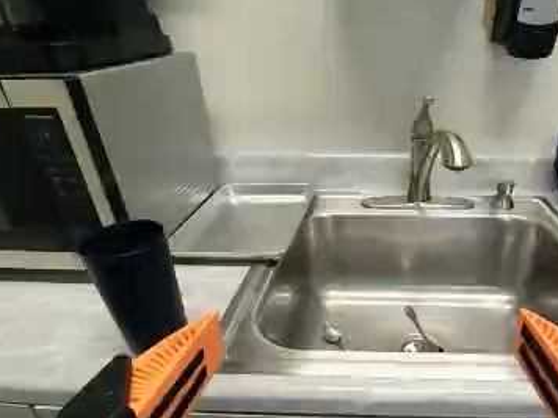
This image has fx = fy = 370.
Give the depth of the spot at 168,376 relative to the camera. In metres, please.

Roughly 0.143 m from the viewpoint.

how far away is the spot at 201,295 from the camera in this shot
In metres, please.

Somewhere near 0.632 m.

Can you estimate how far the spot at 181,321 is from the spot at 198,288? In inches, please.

Roughly 5.0 in in a straight line.

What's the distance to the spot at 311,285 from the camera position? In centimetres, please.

Its depth is about 84.6 cm.

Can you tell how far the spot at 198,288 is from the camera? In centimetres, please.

64.8 cm from the camera.

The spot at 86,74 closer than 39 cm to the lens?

no

